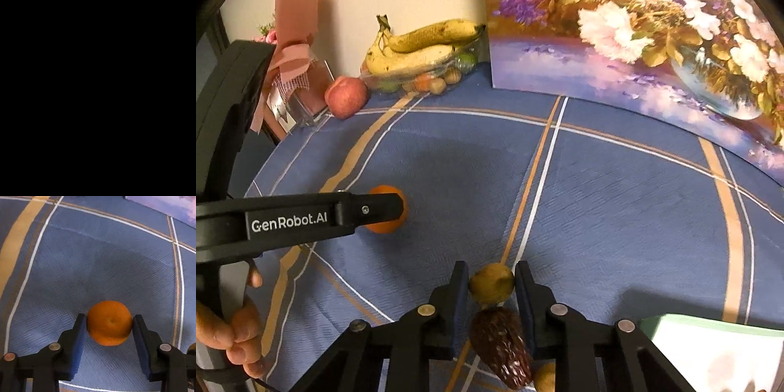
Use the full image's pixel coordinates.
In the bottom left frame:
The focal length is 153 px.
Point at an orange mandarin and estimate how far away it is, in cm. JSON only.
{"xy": [109, 322], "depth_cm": 11.1}
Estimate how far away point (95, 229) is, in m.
0.20
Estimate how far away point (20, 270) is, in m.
0.15
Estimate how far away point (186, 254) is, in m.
0.23
